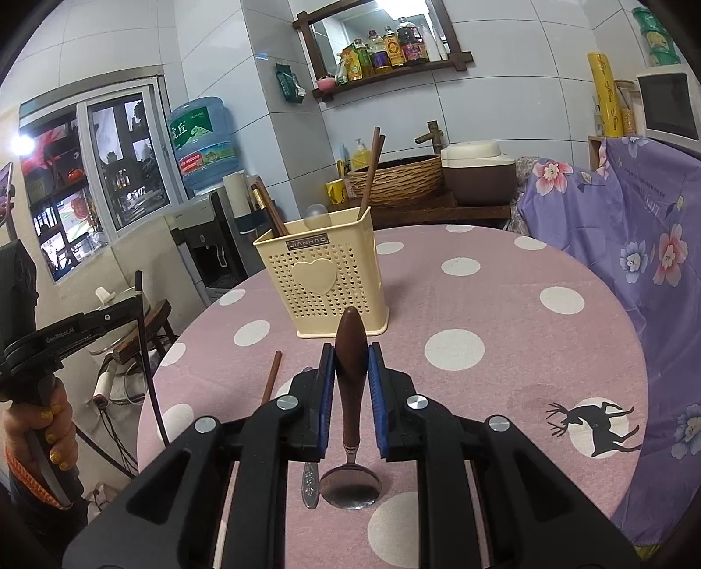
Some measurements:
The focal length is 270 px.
(1) Tell me the distance from the camera to the spot at pixel <513, 352>. Answer in a sentence.
Solution: The depth is 25.2cm.
(2) how far between the spot at pixel <257, 367> and the spot at pixel <513, 352>
Tell me briefly.
Solution: 32.7cm or so.
(3) If I drew a straight line from the spot at pixel <185, 236> to the spot at pixel <218, 227>, how long would it be? Tell me briefly.
Solution: 27.4cm or so.
(4) What is the direct line distance between the spot at pixel <379, 364> and the spot at pixel <362, 214>? Tell me briefly.
Solution: Approximately 25.2cm.
(5) Which one is closer up, the spot at pixel <185, 236> or the spot at pixel <362, 214>? Tell me briefly.
Solution: Closer: the spot at pixel <362, 214>
(6) Nearer to camera: the spot at pixel <379, 364>, or the spot at pixel <313, 130>? Answer in a sentence.
Solution: The spot at pixel <379, 364> is closest.
(7) Depth to the spot at pixel <257, 367>, please. Answer in a sentence.
Solution: It's 34.8cm away.
(8) Give me the range from the camera to the spot at pixel <218, 227>. Answer in a sentence.
Solution: It's roughly 90.8cm from the lens.
